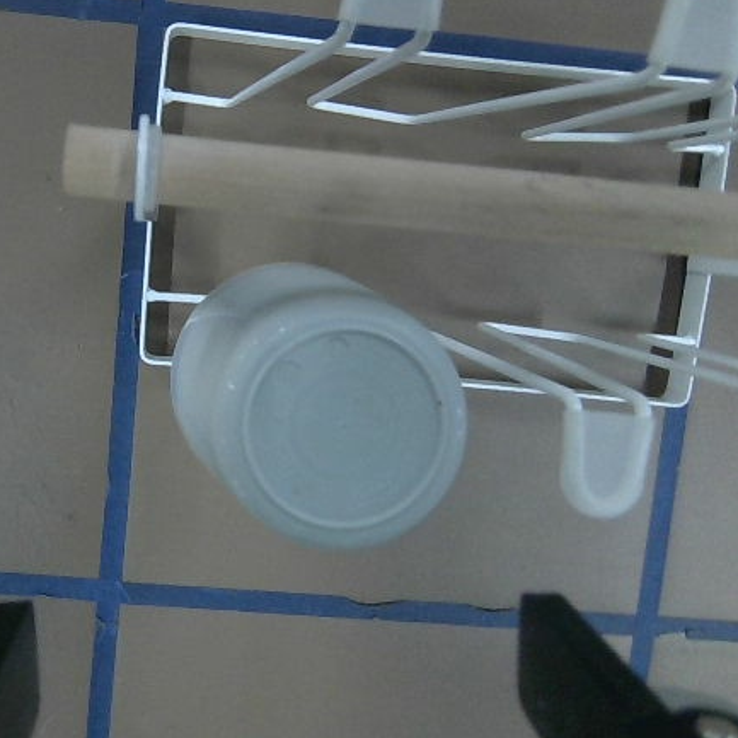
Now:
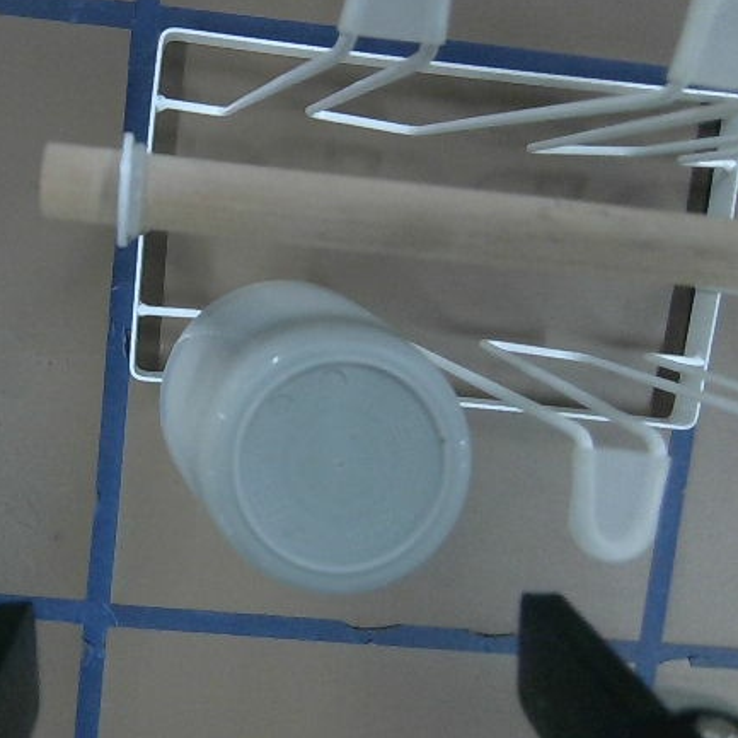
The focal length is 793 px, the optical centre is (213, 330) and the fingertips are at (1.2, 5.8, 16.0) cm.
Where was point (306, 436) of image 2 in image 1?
[312, 401]
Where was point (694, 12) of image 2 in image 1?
out of view
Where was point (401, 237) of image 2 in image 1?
[399, 210]
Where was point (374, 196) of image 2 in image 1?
[373, 172]
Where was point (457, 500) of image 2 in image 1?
[454, 461]
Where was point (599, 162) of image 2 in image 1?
[590, 149]
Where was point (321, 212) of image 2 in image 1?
[324, 186]
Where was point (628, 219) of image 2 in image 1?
[610, 190]
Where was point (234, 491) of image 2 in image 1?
[245, 454]
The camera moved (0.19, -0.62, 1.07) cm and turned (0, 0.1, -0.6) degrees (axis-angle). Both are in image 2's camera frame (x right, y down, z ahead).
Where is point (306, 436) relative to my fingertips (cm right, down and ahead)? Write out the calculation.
Same point in image 1: (312, 401)
Lens distortion: small
Without the rotation = (312, 401) rotated by (0, -0.1, 0.6) degrees = (310, 402)
Parallax in y = 402 − 436 = -34 px
Pixels from centre = 402 − 330 = 72 px
Depth = (focal length × move down − pixels from centre × move ahead) ÷ parallax = (793 × (-0.62) − 72 × 1.07) ÷ (-34) = (-491.66 − 77.04) ÷ (-34) = -568.7 ÷ (-34) = 16.7 cm
Right of the camera = (x − centre x) × depth ÷ focal length = (306 − 213) × 16.7 ÷ 793 = 2.0 cm
Down from the camera = (y − centre y) × depth ÷ focal length = (436 − 330) × 16.7 ÷ 793 = 2.2 cm
From the fingertips = (right, down, depth) − fingertips = (2.0, 2.2, 16.7) − (1.2, 5.8, 16.0) = (0.8, -3.6, 0.7) cm
Would the fingertips close on that exact spot? no
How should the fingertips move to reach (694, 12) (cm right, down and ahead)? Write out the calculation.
Same point in image 1: out of view, so can't triangulate
Depth ≈ 15.7 cm
Right of the camera = (x − centre x) × depth ÷ focal length = (694 − 213) × 15.7 ÷ 793 = 9.5 cm
Down from the camera = (y − centre y) × depth ÷ focal length = (12 − 330) × 15.7 ÷ 793 = -6.3 cm
From the fingertips = (right, down, depth) − fingertips = (9.5, -6.3, 15.7) − (1.2, 5.8, 16.0) = (8.3, -12.1, -0.3) cm
Would the fingertips close on that exact spot? no
